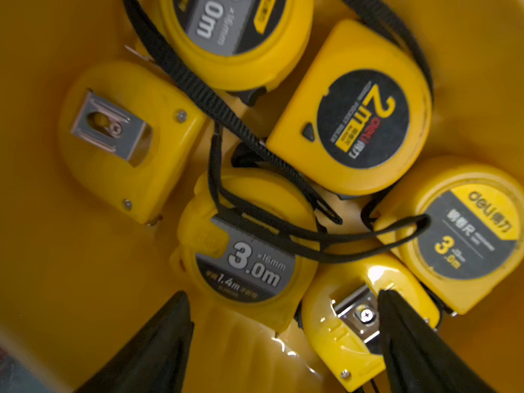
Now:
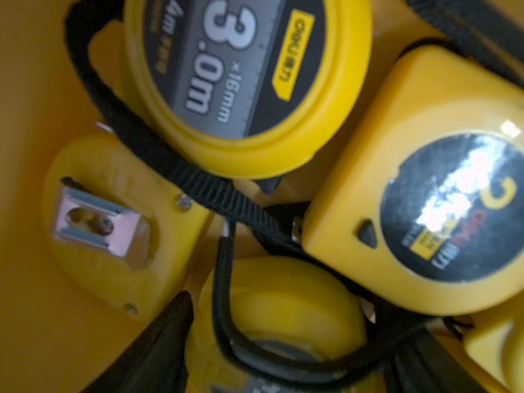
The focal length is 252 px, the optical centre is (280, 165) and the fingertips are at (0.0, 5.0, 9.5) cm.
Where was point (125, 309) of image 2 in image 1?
[122, 205]
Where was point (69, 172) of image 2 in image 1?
[91, 86]
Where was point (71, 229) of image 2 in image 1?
[87, 130]
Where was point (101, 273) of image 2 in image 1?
[104, 173]
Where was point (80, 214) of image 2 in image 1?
[95, 119]
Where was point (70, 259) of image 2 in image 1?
[76, 161]
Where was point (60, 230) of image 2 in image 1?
[79, 131]
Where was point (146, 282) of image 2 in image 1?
[143, 180]
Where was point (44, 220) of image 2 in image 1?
[60, 129]
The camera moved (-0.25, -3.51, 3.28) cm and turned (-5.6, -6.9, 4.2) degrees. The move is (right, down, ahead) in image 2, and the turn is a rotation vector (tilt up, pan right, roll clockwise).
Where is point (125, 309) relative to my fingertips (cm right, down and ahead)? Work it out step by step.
Match in image 1: (122, 205)
Lens distortion: small
With the camera's turn undone = (122, 205) rotated by (5.6, 6.9, -4.2) degrees = (165, 188)
Disparity in y = 188 - 309 = -121 px
Pixels from centre = 188 - 165 = 23 px
Depth = (focal length * move down - pixels from centre * move ahead) / disparity = (252 * (-3.51) - 23 * 3.28) / (-121) = (-884.52 - 75.44) / (-121) = -959.96 / (-121) = 7.9 cm
Right of the camera ~ -4.9 cm
Down from the camera ~ 4.3 cm
From the fingertips = (right, down, depth) - fingertips = (-4.9, 4.3, 7.9) - (0.0, 5.0, 9.5) = (-4.9, -0.7, -1.6) cm
Between the fingers? maybe
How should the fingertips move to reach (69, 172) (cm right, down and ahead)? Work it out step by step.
Match in image 1: (91, 86)
Lens distortion: small, but non-square pixels can throw off triangulation
Depth by eye ~ 7.7 cm
Right of the camera = (x - centre x) * depth / focal length = (69 - 280) * 7.7 / 252 = -6.4 cm
Down from the camera = (y - centre y) * depth / focal length = (172 - 165) * 7.7 / 252 = 0.2 cm
From the fingertips = (right, down, depth) - fingertips = (-6.4, 0.2, 7.7) - (0.0, 5.0, 9.5) = (-6.4, -4.8, -1.8) cm
Between the fingers? no
